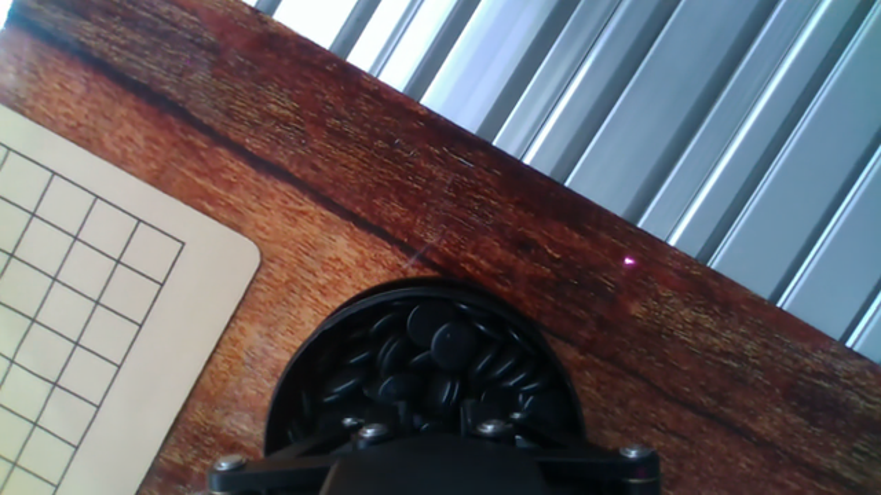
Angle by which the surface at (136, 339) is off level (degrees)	0 deg
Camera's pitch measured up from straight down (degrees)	3 deg
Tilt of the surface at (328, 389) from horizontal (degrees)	9 deg
